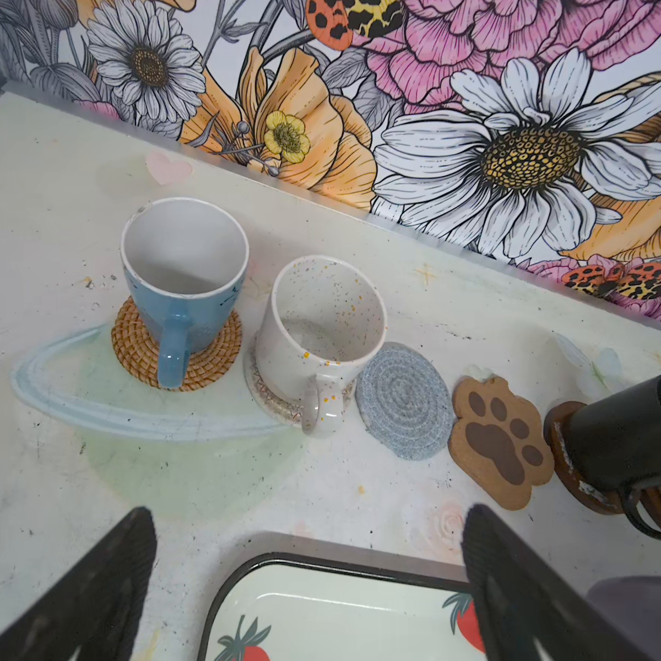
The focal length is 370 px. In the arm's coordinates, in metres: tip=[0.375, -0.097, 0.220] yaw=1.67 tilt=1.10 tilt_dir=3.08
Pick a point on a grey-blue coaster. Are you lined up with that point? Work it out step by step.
Grey-blue coaster: at (406, 401)
Going straight down, the gripper lands at: (218, 574)
Gap right in the picture ~ 0.162 m
Gap up in the picture ~ 0.133 m
Picture right, in the arm's axes = (cos(yaw), sin(yaw)) = (cos(1.67), sin(1.67)) = (-0.099, 0.995)
Picture up, in the arm's axes = (-sin(yaw), cos(yaw)) = (-0.995, -0.099)
Move = gap right * picture right + gap up * picture up = 0.162 * (-0.099, 0.995) + 0.133 * (-0.995, -0.099) = (-0.148, 0.148) m
New position = tip + move = (0.375, -0.097) + (-0.148, 0.148) = (0.227, 0.051) m
Distance to move = sqrt((-0.148)**2 + 0.148**2) = 0.209 m
Lined up (within 0.02 m)? 0.209 >= 0.02, so no
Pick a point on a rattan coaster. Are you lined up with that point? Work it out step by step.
Rattan coaster: at (133, 350)
Going straight down, the gripper lands at: (218, 574)
Gap right in the picture ~ -0.090 m
Gap up in the picture ~ 0.147 m
Picture right, in the arm's axes = (cos(yaw), sin(yaw)) = (cos(1.67), sin(1.67)) = (-0.099, 0.995)
Picture up, in the arm's axes = (-sin(yaw), cos(yaw)) = (-0.995, -0.099)
Move = gap right * picture right + gap up * picture up = -0.090 * (-0.099, 0.995) + 0.147 * (-0.995, -0.099) = (-0.137, -0.104) m
New position = tip + move = (0.375, -0.097) + (-0.137, -0.104) = (0.238, -0.201) m
Distance to move = sqrt((-0.137)**2 + (-0.104)**2) = 0.172 m
Lined up (within 0.02 m)? 0.172 >= 0.02, so no
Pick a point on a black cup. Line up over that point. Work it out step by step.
Black cup: at (642, 435)
Going straight down, the gripper lands at: (218, 574)
Gap right in the picture ~ 0.342 m
Gap up in the picture ~ 0.093 m
Picture right, in the arm's axes = (cos(yaw), sin(yaw)) = (cos(1.67), sin(1.67)) = (-0.099, 0.995)
Picture up, in the arm's axes = (-sin(yaw), cos(yaw)) = (-0.995, -0.099)
Move = gap right * picture right + gap up * picture up = 0.342 * (-0.099, 0.995) + 0.093 * (-0.995, -0.099) = (-0.126, 0.331) m
New position = tip + move = (0.375, -0.097) + (-0.126, 0.331) = (0.249, 0.234) m
Distance to move = sqrt((-0.126)**2 + 0.331**2) = 0.354 m
Already lined up (within 0.02 m)? 0.354 >= 0.02, so no
